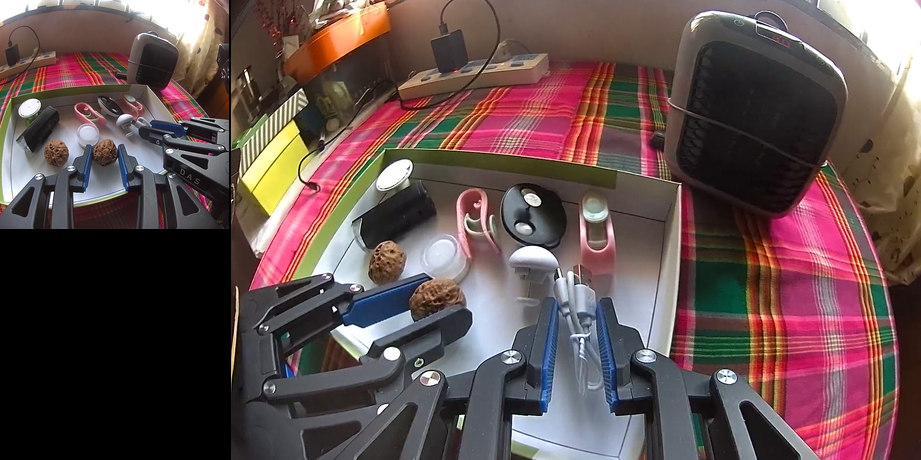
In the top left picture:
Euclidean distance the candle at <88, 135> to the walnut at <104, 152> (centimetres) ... 3.1
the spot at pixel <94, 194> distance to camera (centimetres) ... 9.1
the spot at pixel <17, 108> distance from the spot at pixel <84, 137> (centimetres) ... 12.6
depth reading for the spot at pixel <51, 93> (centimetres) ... 13.8
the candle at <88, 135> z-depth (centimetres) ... 12.0
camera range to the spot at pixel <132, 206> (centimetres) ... 9.0
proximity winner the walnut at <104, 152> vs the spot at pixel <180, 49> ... walnut at <104, 152>
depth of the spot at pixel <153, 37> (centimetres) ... 17.0
